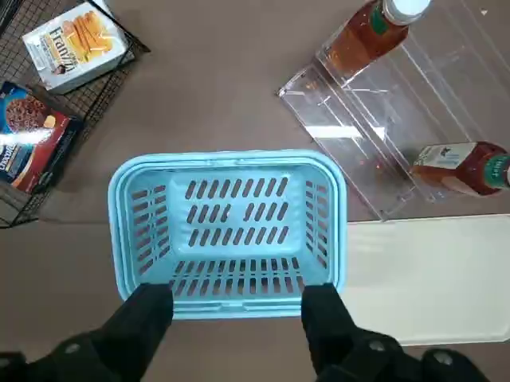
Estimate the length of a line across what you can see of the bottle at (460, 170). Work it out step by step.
True span ~ 6.5 cm
Edges: (460, 143), (460, 192)
Span in the image = 192 - 143 = 49 px
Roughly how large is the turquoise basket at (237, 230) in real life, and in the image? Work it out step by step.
True span ~ 31.9 cm
Edges: (112, 239), (345, 231)
Span in the image = sqrt((345 - 112)**2 + (239 - 231)**2) = 233 px
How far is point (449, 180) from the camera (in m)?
0.409
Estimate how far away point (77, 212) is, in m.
0.599
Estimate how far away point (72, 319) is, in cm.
62.7
